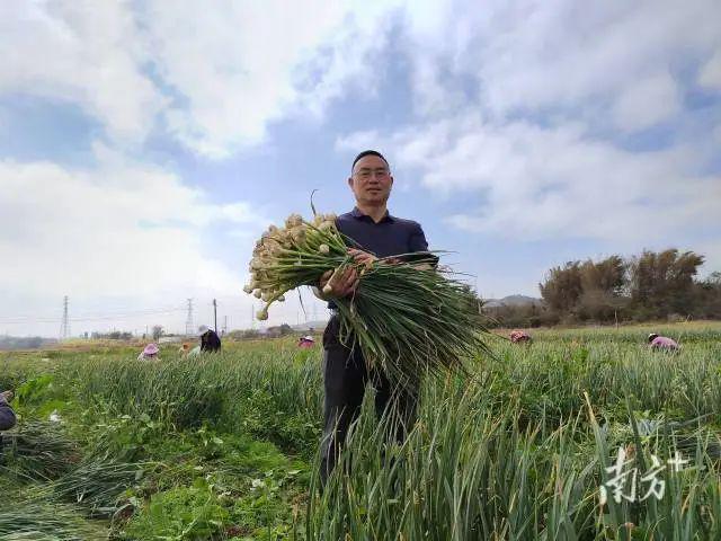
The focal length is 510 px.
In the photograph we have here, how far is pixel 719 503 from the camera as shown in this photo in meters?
1.05

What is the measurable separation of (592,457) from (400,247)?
1208mm

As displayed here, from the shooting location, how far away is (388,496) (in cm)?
139

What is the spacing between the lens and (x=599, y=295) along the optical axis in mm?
37500

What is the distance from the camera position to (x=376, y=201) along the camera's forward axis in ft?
7.84

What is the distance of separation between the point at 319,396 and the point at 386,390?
2.27 metres

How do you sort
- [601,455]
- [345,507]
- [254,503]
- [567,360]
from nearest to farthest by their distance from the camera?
[601,455] < [345,507] < [254,503] < [567,360]

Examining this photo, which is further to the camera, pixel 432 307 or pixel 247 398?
pixel 247 398

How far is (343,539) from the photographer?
130 centimetres

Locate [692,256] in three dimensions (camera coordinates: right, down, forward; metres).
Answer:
(25.27, -1.07, 38.62)

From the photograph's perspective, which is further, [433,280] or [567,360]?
[567,360]

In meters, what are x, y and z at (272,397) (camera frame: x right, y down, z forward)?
(-0.82, 1.17, 4.70)

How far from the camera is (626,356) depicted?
5.07 metres

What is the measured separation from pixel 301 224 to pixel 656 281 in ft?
141

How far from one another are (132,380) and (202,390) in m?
0.88

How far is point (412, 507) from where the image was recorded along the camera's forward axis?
3.91ft

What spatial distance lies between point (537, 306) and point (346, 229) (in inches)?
1540

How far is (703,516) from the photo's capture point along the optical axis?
47.4 inches

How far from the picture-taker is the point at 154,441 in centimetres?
373

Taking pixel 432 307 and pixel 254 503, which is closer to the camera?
pixel 432 307

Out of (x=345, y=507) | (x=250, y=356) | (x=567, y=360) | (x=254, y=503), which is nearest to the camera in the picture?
(x=345, y=507)

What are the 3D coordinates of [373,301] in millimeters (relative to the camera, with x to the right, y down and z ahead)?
(55, 130, 2135)

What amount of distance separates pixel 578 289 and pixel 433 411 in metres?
42.7
